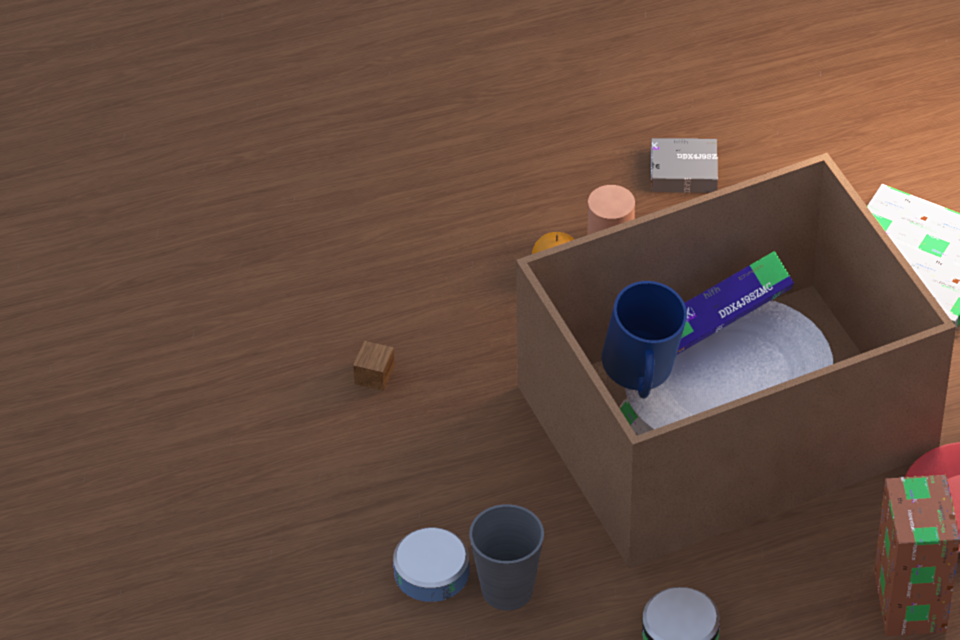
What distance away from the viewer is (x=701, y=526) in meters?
3.709

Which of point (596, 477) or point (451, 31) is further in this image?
point (451, 31)

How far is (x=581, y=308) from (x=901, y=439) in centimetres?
39.9

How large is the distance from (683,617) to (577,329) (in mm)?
407

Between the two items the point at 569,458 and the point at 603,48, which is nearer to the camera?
the point at 569,458

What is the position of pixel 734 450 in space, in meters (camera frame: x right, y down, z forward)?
(0.282, 0.144, 3.632)

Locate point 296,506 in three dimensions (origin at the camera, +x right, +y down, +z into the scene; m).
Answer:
(-0.211, 0.214, 3.773)

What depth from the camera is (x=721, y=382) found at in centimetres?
378.4

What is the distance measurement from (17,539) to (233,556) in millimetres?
250

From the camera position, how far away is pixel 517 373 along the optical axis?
12.704 feet

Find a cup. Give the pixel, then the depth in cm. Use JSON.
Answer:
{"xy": [507, 554], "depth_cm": 368.7}

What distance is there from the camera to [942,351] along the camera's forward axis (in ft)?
12.042

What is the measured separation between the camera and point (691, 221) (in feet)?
12.458

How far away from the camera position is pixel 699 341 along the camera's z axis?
3.812 m

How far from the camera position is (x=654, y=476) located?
3.601 m

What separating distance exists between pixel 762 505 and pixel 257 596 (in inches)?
22.90

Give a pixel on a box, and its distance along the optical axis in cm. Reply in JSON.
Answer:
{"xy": [916, 555], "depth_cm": 353.0}

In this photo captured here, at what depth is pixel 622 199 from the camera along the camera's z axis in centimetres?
397.1
